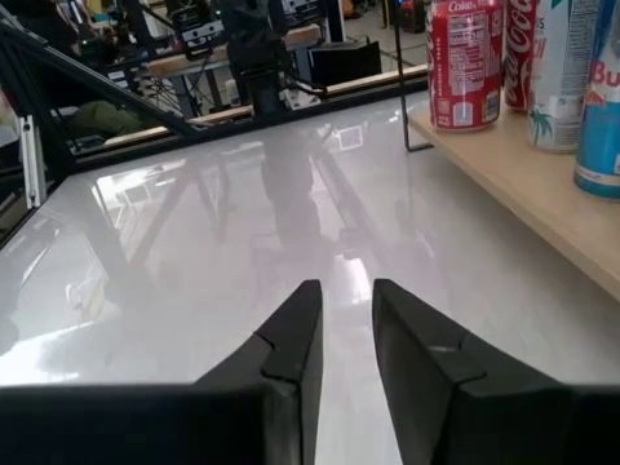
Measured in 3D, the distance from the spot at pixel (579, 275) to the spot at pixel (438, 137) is 0.180 meters.
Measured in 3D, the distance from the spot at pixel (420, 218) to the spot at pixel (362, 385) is 0.179 meters.
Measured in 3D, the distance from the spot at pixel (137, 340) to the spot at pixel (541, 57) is 0.365 meters.
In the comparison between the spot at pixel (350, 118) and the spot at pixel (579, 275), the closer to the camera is the spot at pixel (579, 275).
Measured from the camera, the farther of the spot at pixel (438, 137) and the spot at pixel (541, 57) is the spot at pixel (438, 137).
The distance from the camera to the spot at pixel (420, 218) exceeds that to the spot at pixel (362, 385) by 0.132 meters.
